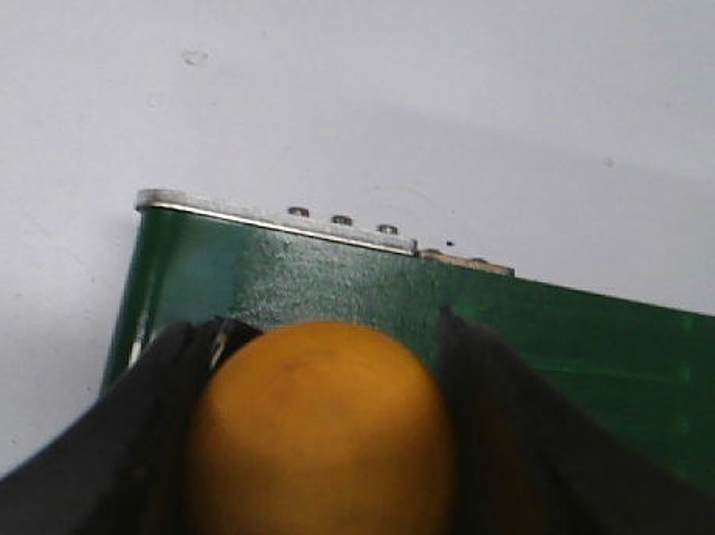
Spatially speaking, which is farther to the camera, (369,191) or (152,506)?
(369,191)

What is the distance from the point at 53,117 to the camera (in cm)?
26.7

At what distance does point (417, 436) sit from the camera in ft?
0.35

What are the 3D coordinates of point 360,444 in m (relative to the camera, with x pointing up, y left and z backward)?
(-0.023, 0.000, -0.104)

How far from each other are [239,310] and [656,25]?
254 millimetres

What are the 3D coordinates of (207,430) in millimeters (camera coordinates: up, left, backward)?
(-22, 21, -107)

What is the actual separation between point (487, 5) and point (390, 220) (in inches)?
4.29

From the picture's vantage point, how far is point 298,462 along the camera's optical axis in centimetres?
10.2

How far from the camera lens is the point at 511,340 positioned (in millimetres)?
231

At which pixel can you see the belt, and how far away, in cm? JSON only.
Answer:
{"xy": [627, 343], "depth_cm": 24.1}

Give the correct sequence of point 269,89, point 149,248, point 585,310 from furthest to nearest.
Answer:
point 269,89
point 585,310
point 149,248

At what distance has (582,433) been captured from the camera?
90 millimetres

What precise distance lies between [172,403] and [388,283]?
12.7 centimetres

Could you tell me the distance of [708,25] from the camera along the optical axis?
36.0cm

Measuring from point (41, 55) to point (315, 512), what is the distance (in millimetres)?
228

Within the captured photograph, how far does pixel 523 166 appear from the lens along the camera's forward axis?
0.32m

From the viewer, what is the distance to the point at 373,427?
105mm

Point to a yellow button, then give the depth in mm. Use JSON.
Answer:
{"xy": [323, 444], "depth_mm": 103}

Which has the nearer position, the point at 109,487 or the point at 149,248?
the point at 109,487
